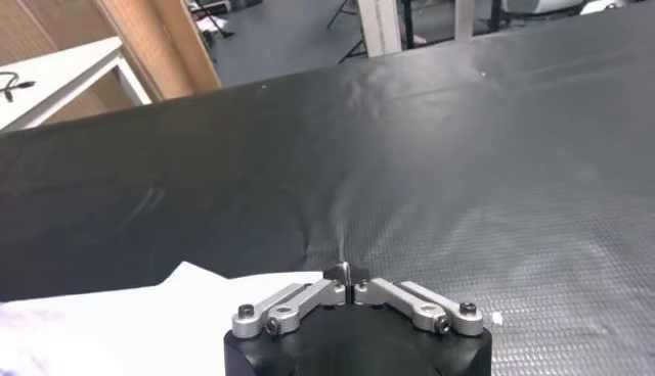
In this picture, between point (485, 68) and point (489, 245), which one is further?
point (485, 68)

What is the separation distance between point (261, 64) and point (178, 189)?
2.801 meters

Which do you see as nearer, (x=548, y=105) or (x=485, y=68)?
(x=548, y=105)

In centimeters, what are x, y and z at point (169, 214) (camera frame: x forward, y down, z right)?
(32.9, 2.0, -15.7)

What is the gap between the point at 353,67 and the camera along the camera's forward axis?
1.503ft

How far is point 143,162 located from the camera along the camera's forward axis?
415 mm

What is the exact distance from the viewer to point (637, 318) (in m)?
0.172

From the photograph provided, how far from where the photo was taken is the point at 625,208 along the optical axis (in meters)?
0.217

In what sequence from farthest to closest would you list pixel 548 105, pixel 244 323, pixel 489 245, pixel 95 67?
pixel 95 67 → pixel 548 105 → pixel 489 245 → pixel 244 323

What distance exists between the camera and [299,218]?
0.283 m

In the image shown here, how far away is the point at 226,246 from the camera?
0.280 metres

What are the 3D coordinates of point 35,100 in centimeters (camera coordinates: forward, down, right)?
(80.5, -22.5, -71.0)

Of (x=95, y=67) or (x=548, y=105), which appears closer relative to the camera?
(x=548, y=105)

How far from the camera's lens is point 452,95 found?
35.6 centimetres

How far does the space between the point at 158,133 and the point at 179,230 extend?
0.218m

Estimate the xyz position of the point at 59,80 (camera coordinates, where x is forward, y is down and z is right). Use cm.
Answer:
(87.7, -29.9, -71.0)

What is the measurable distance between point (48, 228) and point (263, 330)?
0.350 meters

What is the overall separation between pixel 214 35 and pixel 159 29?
201.4 cm

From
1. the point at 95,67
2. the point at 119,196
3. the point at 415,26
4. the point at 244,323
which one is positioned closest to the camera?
the point at 244,323

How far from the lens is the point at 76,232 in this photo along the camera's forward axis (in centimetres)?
34.7

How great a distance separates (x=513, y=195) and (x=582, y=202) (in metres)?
0.043

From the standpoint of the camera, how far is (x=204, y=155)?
0.392m

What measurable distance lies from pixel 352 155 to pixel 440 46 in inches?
9.17
